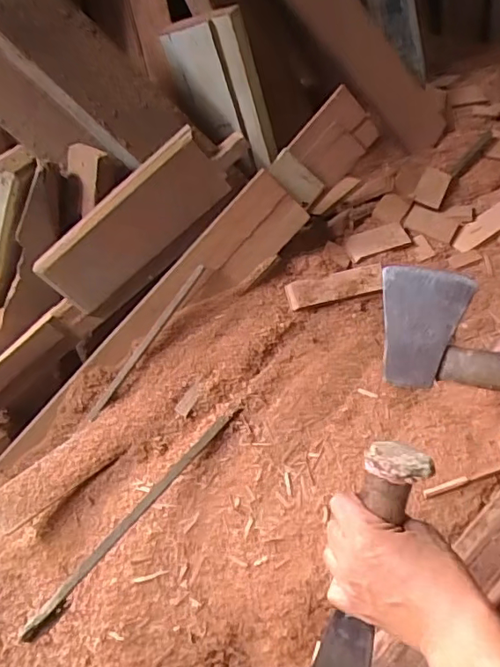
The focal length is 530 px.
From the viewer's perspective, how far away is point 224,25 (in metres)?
0.80

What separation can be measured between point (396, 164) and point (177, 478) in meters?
0.72

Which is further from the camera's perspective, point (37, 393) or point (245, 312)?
point (37, 393)

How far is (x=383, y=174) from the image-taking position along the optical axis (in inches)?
39.95

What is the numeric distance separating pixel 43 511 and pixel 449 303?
66.1 cm

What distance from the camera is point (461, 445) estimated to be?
0.69 metres

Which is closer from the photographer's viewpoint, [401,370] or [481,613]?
[481,613]

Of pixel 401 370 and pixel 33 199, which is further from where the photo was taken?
pixel 33 199

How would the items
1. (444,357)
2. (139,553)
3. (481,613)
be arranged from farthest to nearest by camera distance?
(139,553), (444,357), (481,613)

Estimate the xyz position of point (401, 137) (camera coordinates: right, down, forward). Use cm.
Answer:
(30.4, -39.2, 105.5)

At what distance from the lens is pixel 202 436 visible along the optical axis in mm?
754

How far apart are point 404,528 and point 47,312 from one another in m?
0.63

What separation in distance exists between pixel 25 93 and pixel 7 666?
0.89 metres

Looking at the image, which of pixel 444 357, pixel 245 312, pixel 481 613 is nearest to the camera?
pixel 481 613

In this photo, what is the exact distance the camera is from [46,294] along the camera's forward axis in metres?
0.84

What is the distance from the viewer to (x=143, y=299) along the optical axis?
2.723 ft

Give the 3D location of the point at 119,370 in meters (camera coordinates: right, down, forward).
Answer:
(-0.214, 0.061, 0.864)

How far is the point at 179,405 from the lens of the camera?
0.81 m

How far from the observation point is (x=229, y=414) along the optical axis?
765mm

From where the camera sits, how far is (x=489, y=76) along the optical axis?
3.840 feet

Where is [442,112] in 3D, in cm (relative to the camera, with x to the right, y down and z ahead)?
(39.2, -45.1, 107.5)

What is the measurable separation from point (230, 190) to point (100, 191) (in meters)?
0.20

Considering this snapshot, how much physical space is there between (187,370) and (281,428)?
181 mm
